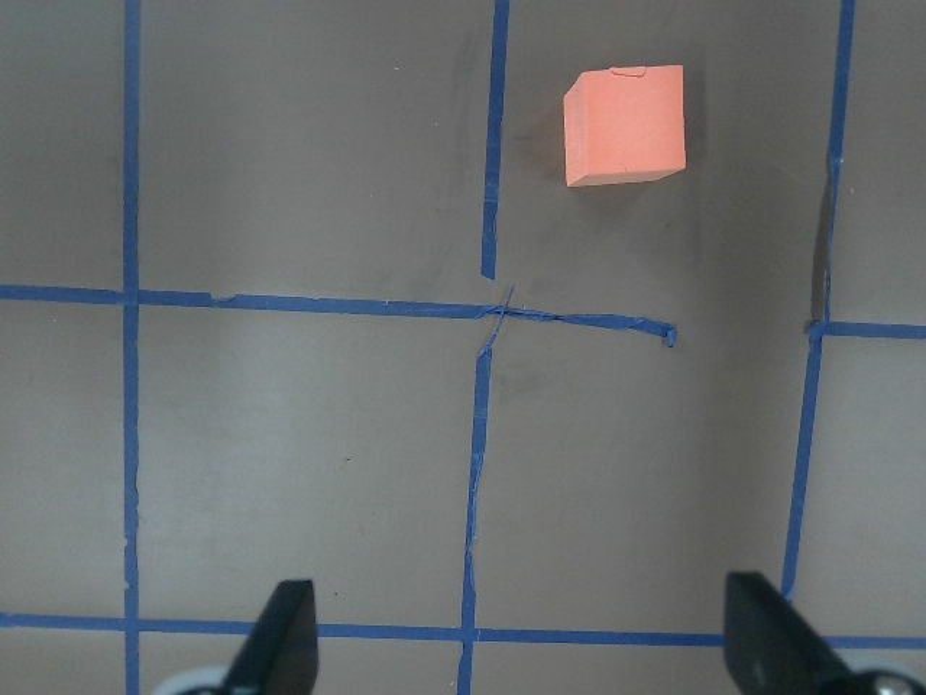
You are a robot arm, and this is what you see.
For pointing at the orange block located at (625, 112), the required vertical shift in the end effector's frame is up.
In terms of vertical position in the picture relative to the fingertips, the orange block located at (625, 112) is further up.
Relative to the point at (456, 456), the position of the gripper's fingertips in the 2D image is lower.
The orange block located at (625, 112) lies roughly 32.1 cm from the fingertips.
